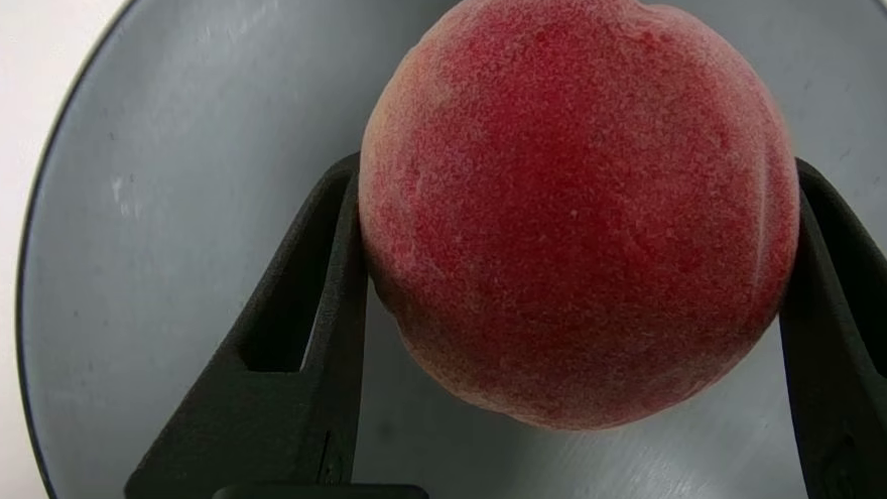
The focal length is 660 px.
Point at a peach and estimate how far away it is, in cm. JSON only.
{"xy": [579, 172], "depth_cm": 9.1}
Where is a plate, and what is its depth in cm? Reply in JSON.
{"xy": [256, 41], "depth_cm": 17.3}
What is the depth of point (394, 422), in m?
0.170
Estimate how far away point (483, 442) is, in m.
0.170
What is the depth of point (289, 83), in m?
0.176
